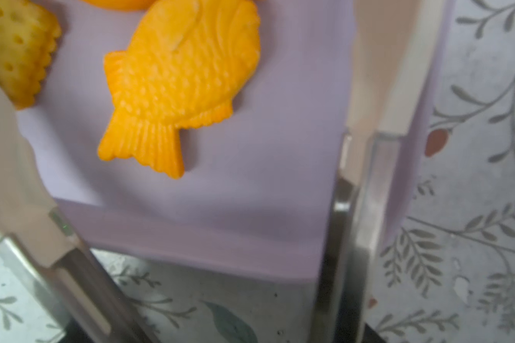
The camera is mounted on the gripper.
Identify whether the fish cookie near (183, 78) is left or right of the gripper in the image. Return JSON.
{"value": "left"}

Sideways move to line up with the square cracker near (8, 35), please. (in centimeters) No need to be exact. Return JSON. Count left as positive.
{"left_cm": 7}

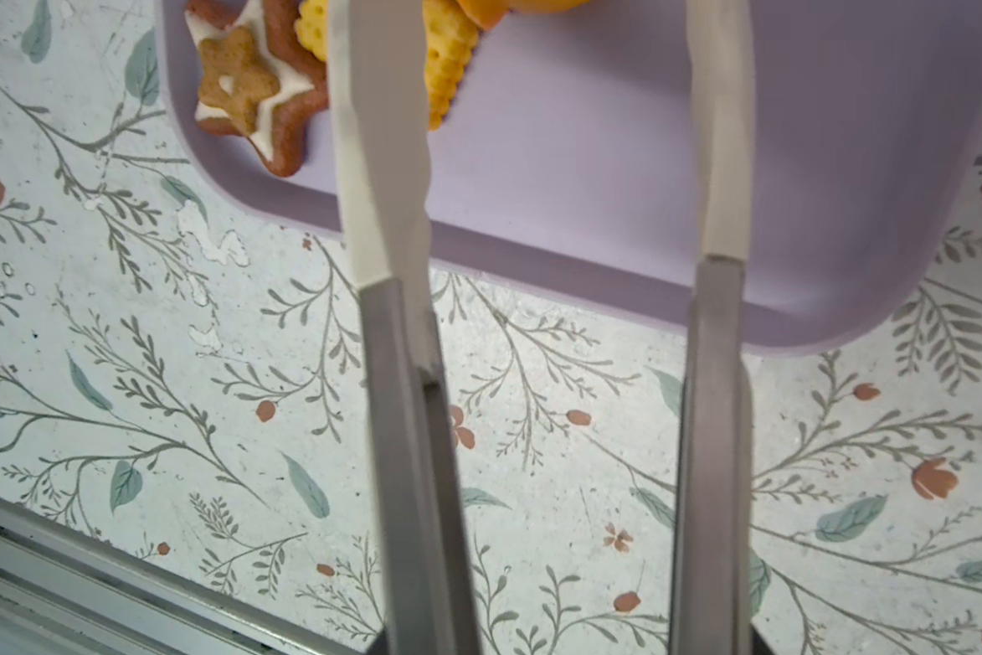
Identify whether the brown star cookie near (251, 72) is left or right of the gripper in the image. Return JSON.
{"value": "left"}

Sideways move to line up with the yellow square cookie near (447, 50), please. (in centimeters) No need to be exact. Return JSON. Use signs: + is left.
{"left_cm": 3}

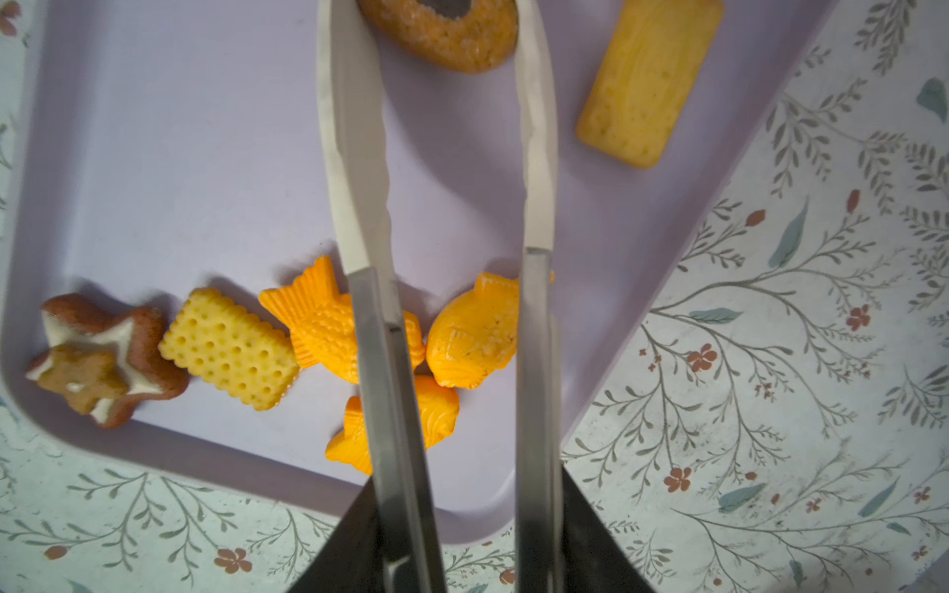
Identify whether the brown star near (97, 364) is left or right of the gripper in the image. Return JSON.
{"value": "left"}

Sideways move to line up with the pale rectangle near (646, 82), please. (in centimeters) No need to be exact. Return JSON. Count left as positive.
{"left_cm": -6}

